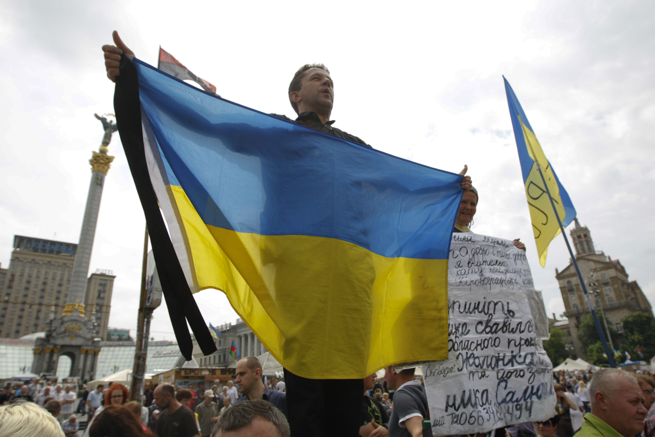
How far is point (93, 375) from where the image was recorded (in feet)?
147

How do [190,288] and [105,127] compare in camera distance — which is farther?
[105,127]

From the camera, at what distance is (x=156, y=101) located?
7.00 feet

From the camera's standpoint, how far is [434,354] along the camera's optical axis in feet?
7.77

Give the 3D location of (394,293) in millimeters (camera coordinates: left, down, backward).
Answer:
(-445, 496, -2441)

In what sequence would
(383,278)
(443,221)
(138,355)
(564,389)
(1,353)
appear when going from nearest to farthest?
(383,278)
(443,221)
(138,355)
(564,389)
(1,353)

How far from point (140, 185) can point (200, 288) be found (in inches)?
24.2

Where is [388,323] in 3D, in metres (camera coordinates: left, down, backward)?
(-0.38, 0.65, -2.29)

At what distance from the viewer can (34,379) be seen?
25.2 m

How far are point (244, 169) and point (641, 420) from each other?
3.16m

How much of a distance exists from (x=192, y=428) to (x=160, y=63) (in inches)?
300

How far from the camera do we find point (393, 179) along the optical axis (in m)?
2.63

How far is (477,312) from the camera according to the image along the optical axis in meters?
2.61

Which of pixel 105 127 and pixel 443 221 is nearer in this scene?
pixel 443 221

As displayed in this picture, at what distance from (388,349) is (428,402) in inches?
16.4

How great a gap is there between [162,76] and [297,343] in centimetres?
173

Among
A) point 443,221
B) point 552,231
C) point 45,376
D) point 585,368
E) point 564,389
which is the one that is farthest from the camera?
point 45,376

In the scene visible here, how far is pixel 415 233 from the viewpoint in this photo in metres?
2.67

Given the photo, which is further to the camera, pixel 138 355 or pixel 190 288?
pixel 138 355

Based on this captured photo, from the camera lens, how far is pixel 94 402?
39.7 feet

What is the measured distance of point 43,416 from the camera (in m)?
1.39

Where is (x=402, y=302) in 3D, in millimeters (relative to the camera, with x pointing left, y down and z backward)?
(-496, 556, -2445)

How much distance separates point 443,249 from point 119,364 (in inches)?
2517
